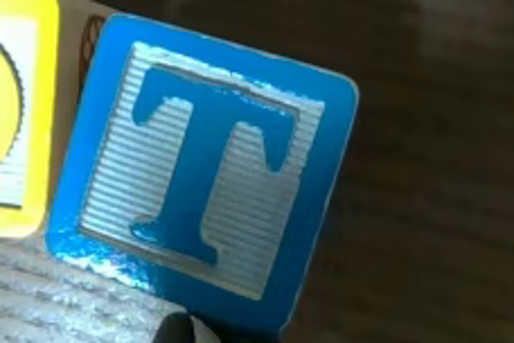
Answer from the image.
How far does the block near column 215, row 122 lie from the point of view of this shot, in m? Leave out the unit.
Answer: 0.085
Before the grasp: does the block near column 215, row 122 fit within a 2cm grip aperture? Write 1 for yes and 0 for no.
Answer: 0
